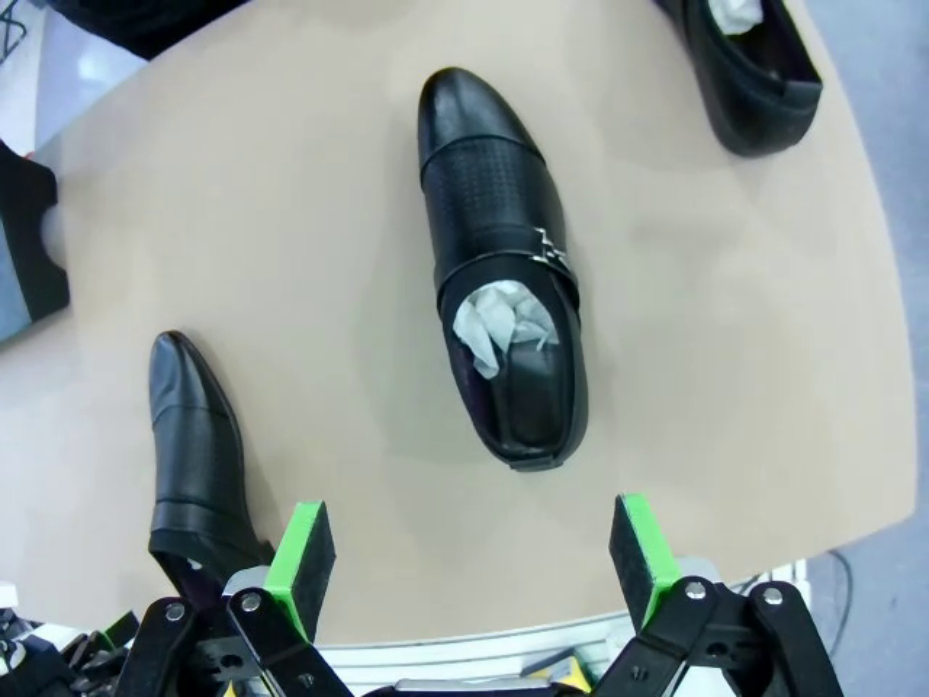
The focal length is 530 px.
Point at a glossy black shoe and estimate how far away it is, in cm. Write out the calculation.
Pixel: (488, 188)
Edge pixels: (434, 277), (565, 258)
Size in the image = sqrt((565 - 434)^2 + (277 - 258)^2) = 132 px
Actual size ≈ 7.6 cm
Depth = focal length * actual size / size in the image = 530 * 7.6 / 132 = 30.5 cm
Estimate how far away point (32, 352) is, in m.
0.470
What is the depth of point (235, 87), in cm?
39.0
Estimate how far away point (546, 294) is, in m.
0.279
